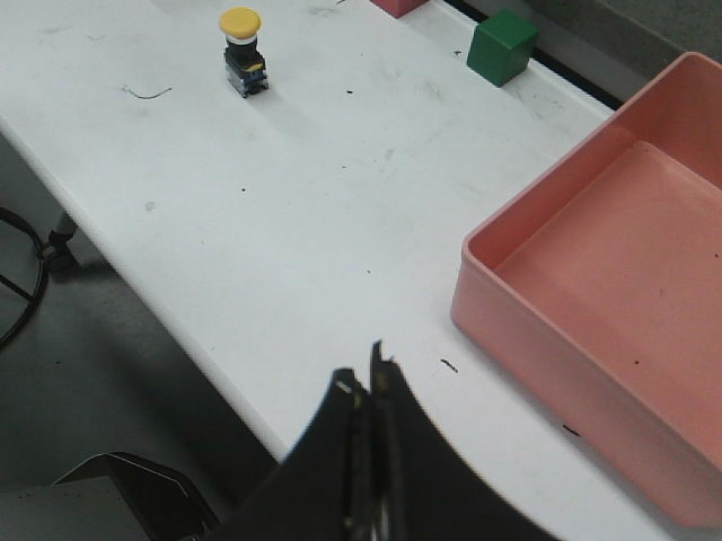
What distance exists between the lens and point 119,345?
1.231m

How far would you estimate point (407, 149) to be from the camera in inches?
21.34

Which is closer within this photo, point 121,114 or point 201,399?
point 121,114

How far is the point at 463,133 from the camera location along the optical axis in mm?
558

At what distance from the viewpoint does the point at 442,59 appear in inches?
24.15

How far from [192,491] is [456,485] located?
1.134 meters

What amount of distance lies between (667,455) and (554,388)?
0.251 ft

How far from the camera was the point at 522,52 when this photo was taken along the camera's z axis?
0.574 m

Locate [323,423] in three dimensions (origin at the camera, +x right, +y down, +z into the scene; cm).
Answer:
(-0.5, 2.6, 8.8)

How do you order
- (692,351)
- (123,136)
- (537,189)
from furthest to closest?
(123,136), (692,351), (537,189)

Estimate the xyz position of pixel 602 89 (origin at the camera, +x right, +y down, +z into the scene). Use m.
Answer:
(0.257, -0.176, 0.587)

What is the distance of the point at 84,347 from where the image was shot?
1.224 metres

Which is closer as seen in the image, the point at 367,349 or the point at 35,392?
the point at 367,349

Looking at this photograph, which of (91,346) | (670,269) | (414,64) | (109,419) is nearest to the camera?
(670,269)

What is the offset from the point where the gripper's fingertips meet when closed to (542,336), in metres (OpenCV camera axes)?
(0.114, 0.018, 0.236)

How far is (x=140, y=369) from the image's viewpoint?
1205 millimetres

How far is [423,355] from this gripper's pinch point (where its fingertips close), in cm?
32.1

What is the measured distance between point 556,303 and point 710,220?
181mm

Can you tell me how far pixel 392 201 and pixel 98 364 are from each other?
3.137 ft

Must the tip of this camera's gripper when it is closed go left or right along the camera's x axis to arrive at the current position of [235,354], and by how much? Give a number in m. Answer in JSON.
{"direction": "left", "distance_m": 0.095}

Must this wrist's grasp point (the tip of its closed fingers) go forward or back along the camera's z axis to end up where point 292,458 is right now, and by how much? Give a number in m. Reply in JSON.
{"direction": "back", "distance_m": 0.038}

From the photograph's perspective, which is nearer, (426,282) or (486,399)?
(486,399)

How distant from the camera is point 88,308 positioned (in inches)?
50.09

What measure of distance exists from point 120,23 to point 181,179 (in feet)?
0.766

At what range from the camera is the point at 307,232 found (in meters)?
0.483

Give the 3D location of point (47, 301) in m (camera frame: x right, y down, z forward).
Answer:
(-0.705, 0.100, 1.277)
